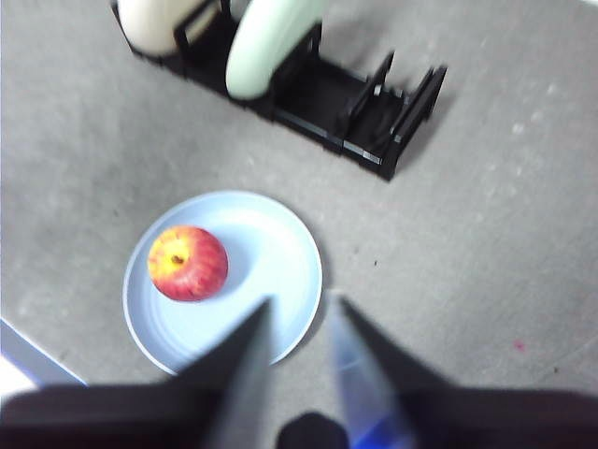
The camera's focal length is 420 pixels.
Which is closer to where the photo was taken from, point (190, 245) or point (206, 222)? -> Point (190, 245).
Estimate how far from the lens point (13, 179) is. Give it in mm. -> 506 mm.
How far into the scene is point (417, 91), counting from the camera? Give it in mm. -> 447 mm.
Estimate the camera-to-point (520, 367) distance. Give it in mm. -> 406 mm.
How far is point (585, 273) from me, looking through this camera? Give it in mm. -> 444 mm.
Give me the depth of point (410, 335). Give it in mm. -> 423 mm.
